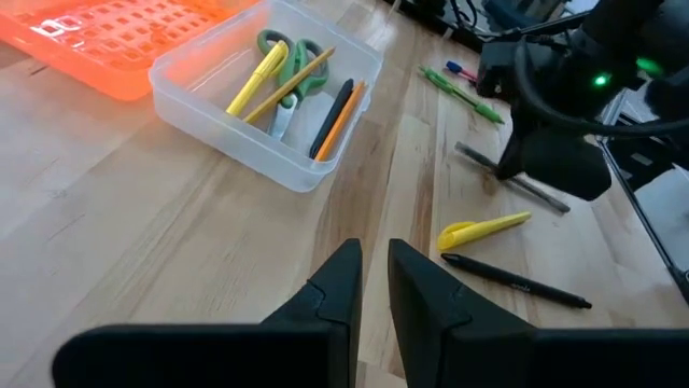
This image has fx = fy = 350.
For the fingers to point straight at the black pen at (475, 267), how much horizontal and vertical travel is needed?
[A] right: 8.9 cm and down: 8.8 cm
[B] left: 8.9 cm and up: 8.8 cm
[C] right: 8.9 cm and up: 8.8 cm
[D] left: 8.9 cm and down: 8.8 cm
A
Is the gripper to the left of the yellow marker at (271, 65) in the image?
[A] Yes
[B] No
B
left/right + up/down from the gripper's centerline to the orange tray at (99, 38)
[A] right: 20.0 cm and up: 7.9 cm
[B] left: 20.0 cm and up: 7.9 cm
[C] left: 20.0 cm and down: 7.9 cm
[D] right: 20.0 cm and down: 7.9 cm
B
